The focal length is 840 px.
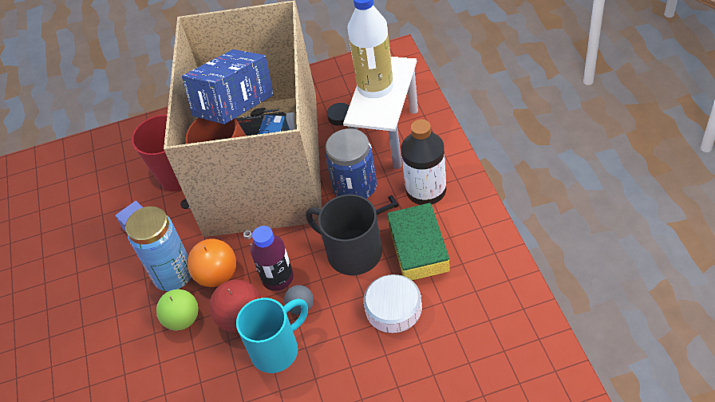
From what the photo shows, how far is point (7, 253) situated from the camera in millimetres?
1414

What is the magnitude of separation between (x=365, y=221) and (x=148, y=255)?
1.110 feet

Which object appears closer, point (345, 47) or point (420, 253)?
point (420, 253)

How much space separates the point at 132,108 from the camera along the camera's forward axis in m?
2.541

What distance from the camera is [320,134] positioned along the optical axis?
1.499 meters

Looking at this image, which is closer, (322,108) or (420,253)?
(420,253)

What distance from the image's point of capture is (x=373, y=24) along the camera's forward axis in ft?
4.175

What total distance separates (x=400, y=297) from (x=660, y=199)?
1129 millimetres

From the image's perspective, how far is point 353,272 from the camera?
129.7cm

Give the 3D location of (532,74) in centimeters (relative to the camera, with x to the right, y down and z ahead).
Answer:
(50.8, -36.7, 242.8)

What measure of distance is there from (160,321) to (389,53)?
54.6 cm

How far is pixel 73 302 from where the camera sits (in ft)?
4.379

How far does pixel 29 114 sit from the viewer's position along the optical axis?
101.52 inches

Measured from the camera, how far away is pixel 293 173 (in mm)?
1276

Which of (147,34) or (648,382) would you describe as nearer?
(648,382)

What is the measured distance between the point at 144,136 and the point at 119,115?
1175 millimetres

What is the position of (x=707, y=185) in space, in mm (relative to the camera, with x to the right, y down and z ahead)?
(884, -39, 2113)
